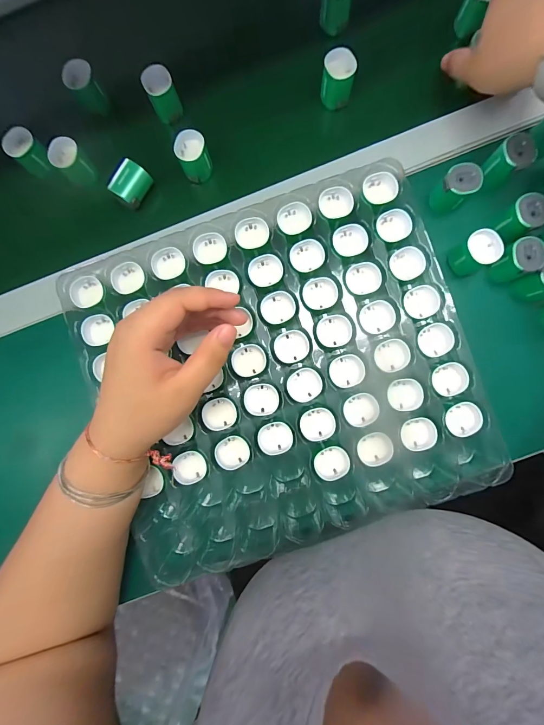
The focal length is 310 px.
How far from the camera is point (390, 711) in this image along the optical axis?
6.71 inches

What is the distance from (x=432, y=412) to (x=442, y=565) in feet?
0.376

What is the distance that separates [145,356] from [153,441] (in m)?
0.064

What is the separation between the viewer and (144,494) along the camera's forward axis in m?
0.277

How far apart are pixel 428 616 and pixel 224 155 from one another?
1.036 m

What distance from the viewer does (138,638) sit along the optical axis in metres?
0.700

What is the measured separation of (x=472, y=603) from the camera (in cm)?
17.6

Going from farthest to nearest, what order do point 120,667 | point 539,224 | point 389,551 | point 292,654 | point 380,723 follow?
1. point 120,667
2. point 539,224
3. point 389,551
4. point 292,654
5. point 380,723

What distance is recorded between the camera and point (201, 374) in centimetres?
20.1

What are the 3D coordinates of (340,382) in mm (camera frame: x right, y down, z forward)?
(62, 18, 286)

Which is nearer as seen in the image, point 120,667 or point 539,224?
point 539,224

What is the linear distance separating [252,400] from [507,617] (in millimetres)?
213

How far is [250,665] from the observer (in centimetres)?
19.8

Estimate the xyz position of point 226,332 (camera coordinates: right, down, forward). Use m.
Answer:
(-0.030, -0.019, 0.207)

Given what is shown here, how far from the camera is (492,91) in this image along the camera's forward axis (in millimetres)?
280

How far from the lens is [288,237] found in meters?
0.285

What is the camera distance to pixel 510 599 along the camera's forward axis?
17.2 cm

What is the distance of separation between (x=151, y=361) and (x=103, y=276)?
5.43 inches

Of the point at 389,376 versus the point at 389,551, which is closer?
the point at 389,551

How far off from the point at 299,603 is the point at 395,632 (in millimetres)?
63

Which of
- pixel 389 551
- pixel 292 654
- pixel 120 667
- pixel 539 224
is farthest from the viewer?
pixel 120 667

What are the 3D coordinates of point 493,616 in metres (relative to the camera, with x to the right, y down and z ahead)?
(0.118, 0.135, 0.167)

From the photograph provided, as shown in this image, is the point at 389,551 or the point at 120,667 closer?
the point at 389,551
